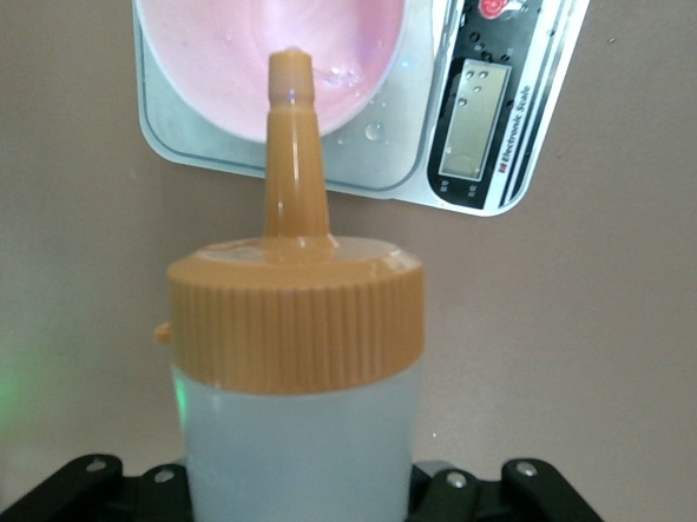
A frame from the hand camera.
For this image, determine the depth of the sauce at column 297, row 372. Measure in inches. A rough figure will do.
approximately 3 in
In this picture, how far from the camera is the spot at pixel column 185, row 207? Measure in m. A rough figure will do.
approximately 0.29 m
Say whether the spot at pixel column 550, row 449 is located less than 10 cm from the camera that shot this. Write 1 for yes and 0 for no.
0
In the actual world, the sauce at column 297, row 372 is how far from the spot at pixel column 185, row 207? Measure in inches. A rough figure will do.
approximately 10 in
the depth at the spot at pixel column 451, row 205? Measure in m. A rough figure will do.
approximately 0.24 m
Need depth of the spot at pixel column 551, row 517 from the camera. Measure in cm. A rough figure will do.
approximately 8 cm
